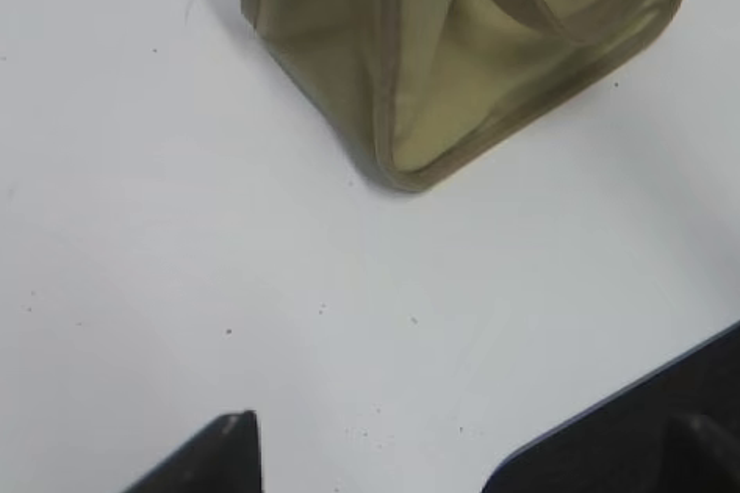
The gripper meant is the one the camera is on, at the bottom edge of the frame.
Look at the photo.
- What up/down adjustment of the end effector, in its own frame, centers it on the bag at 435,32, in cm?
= 5.0 up
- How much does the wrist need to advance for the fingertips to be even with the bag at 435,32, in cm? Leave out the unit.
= 26.6
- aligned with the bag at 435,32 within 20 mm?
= Nope
